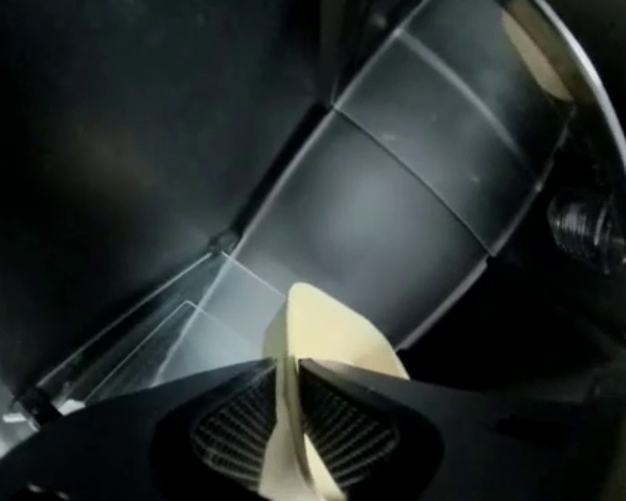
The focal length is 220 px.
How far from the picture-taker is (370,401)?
7.0cm

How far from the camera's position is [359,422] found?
73mm

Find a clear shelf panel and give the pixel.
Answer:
[397, 215]

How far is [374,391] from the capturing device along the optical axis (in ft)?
0.236

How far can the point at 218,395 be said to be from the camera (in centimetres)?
7.1
